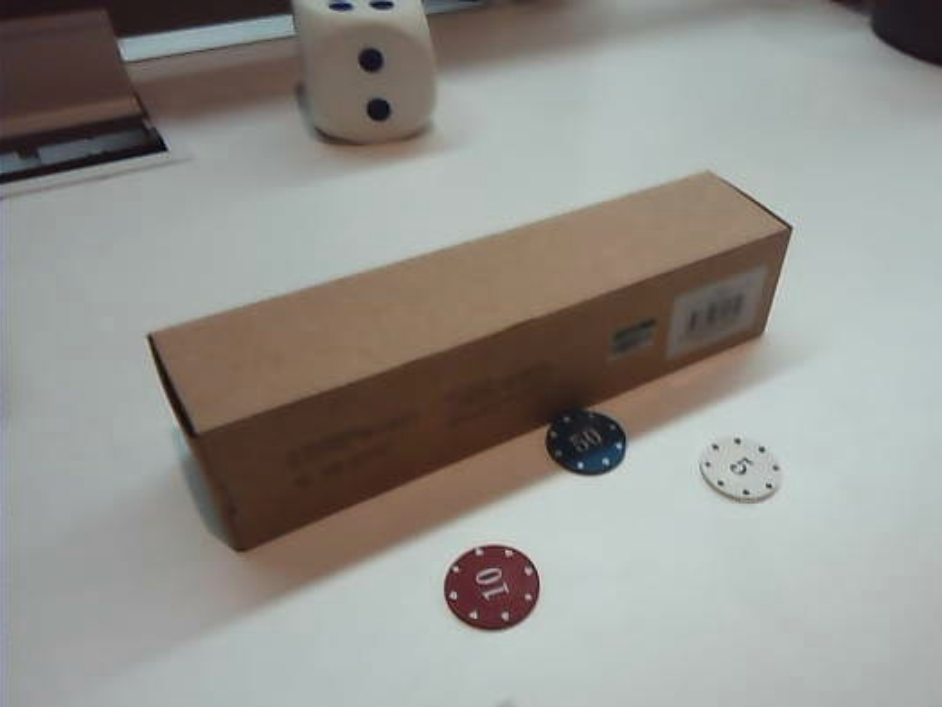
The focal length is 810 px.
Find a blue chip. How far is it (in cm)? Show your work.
Location: (583, 439)
Opposite edges: (547, 442), (624, 442)
Apparent size = 624 − 547 = 77 px
True size ≈ 3.7 cm
Depth = focal length × true size / apparent size = 810 × 3.7 / 77 = 38.9 cm
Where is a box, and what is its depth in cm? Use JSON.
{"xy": [315, 396], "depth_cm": 30.7}
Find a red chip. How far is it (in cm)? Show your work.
Location: (491, 583)
Opposite edges: (444, 587), (538, 587)
Apparent size = 538 − 444 = 94 px
True size ≈ 3.8 cm
Depth = focal length × true size / apparent size = 810 × 3.8 / 94 = 32.7 cm
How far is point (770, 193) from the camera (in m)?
0.559
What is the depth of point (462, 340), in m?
0.334
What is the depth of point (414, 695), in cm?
30.0
